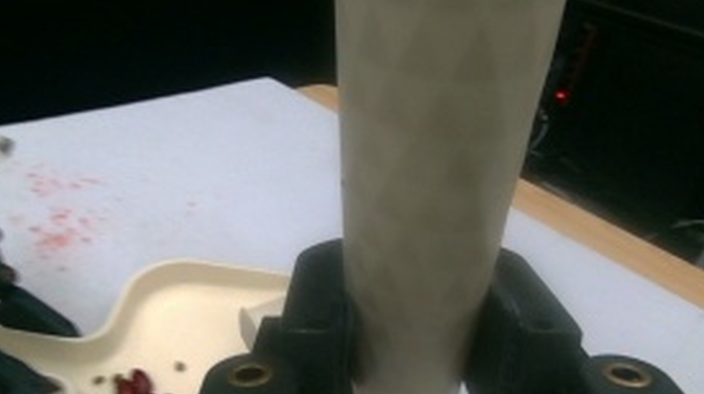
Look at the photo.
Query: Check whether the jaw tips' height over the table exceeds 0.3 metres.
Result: no
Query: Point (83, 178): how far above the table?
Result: 0.000 metres
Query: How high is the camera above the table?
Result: 0.237 metres
